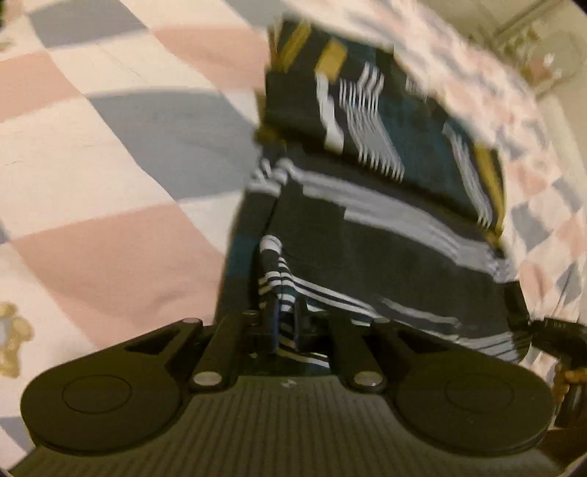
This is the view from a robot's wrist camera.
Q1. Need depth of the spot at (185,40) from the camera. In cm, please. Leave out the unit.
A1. 23

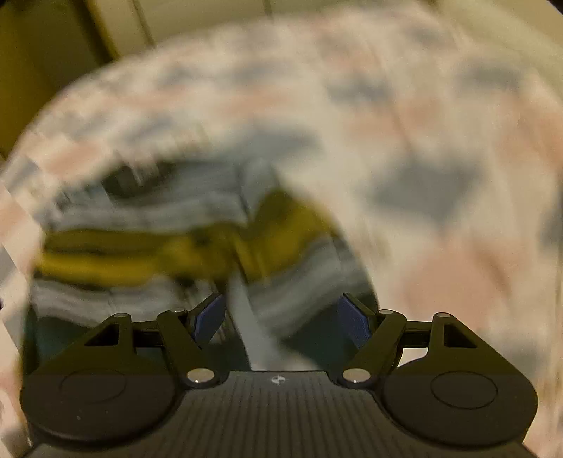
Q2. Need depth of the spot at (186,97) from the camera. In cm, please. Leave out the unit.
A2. 51

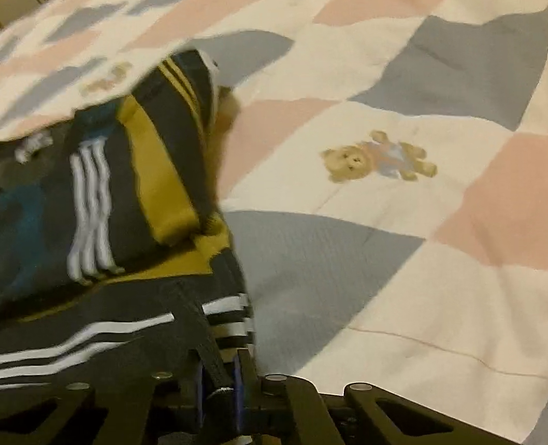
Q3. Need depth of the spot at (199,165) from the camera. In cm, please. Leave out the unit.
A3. 25

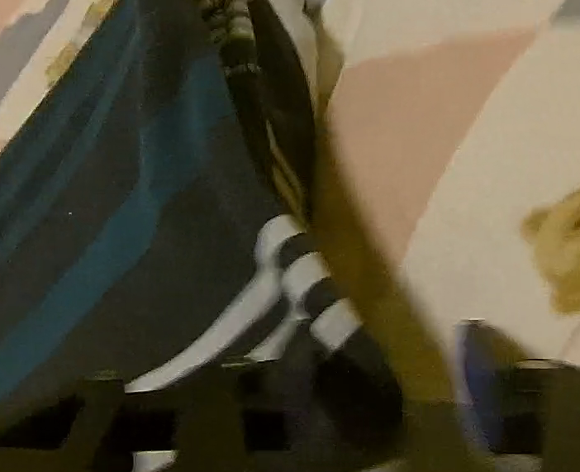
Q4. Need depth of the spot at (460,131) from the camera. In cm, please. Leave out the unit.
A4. 18

